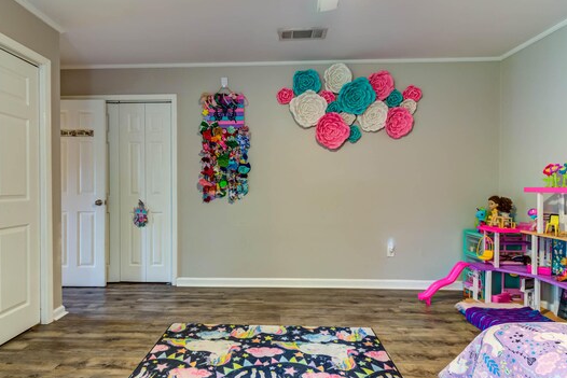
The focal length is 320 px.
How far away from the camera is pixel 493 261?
298 cm

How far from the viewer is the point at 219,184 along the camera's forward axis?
341 centimetres

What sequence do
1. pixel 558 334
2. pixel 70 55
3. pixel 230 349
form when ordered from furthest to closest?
pixel 70 55
pixel 230 349
pixel 558 334

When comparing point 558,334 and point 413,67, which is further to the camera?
point 413,67

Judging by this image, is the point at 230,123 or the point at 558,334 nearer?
the point at 558,334

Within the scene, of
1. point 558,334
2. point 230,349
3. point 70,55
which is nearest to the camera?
point 558,334

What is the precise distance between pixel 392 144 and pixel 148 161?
8.80 feet

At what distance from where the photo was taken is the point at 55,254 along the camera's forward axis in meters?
2.53

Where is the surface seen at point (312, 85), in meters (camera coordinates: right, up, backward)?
(0.29, 1.08, -3.36)

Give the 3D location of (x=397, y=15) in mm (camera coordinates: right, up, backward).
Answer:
(867, 1332, -2515)

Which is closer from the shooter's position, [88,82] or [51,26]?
[51,26]

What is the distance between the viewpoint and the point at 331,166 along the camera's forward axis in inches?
136

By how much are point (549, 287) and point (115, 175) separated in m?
4.36

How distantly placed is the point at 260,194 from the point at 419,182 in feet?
5.60

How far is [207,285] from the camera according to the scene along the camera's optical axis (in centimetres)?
343

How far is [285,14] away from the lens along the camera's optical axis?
2470 mm

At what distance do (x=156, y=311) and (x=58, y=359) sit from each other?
853mm

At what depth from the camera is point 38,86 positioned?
240cm

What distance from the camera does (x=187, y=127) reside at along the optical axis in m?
3.44

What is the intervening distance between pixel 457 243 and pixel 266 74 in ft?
8.90

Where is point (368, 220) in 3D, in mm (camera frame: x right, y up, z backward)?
(902, -338, -3474)

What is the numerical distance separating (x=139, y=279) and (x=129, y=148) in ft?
4.90

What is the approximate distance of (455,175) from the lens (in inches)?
137
